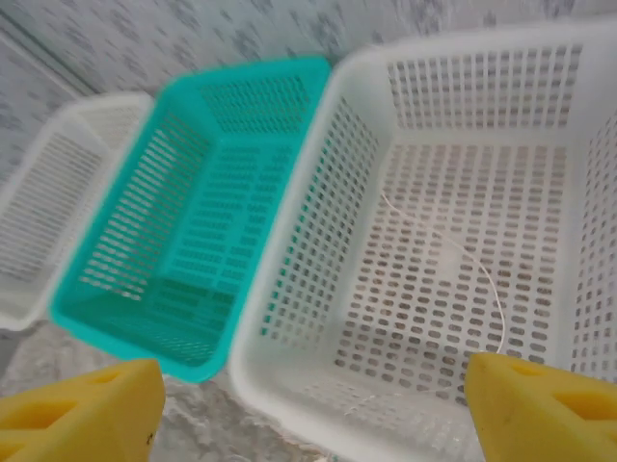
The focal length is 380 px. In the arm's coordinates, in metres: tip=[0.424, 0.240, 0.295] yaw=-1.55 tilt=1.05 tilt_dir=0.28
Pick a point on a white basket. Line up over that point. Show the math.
White basket: at (483, 130)
Spot straight below the gripper: (440, 427)
Offset right in the image ≈ 0.092 m
Offset up in the image ≈ 0.272 m
Image right, in the arm's axes = (cos(yaw), sin(yaw)) = (cos(-1.55), sin(-1.55)) = (0.021, -1.000)
Image up, in the arm's axes = (-sin(yaw), cos(yaw)) = (1.000, 0.021)
Move = offset right * image right + offset up * image up = 0.092 * (0.021, -1.000) + 0.272 * (1.000, 0.021) = (0.274, -0.086) m
Target = tip + move = (0.424, 0.240) + (0.274, -0.086) = (0.698, 0.154) m
Distance to move = sqrt(0.274^2 + (-0.086)^2) = 0.287 m
Already lined up (within 0.02 m)? 0.287 >= 0.02, so no
